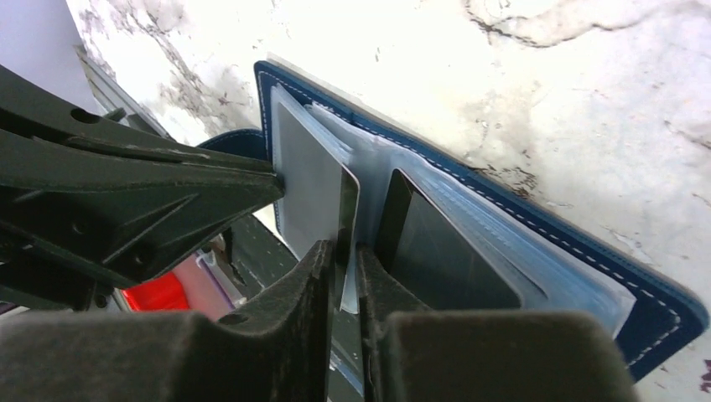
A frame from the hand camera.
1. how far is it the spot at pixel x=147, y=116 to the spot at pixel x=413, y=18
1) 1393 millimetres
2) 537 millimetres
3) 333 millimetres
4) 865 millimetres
3)
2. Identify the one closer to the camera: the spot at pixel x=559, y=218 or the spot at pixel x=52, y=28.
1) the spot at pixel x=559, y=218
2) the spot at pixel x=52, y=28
1)
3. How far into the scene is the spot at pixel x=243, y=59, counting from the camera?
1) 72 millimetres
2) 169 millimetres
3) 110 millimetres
2)
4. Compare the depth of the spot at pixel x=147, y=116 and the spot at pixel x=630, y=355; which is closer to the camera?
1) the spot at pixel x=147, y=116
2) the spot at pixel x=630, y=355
2)
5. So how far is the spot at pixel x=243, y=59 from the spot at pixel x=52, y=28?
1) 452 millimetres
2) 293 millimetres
1)
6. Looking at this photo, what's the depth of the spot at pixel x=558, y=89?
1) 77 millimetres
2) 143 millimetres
1)
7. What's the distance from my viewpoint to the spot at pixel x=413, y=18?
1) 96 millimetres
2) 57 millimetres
1)
